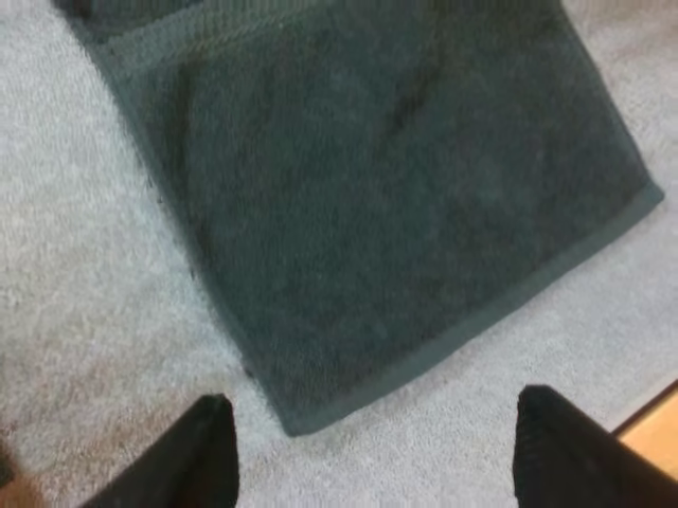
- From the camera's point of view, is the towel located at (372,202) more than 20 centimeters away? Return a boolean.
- true
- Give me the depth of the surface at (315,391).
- 34.9 centimeters
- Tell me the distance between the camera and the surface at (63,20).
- 33.9 centimeters
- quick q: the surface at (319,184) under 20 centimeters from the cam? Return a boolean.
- false
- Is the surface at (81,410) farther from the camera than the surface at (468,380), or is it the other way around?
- the surface at (468,380)
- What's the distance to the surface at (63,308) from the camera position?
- 32.0 centimeters
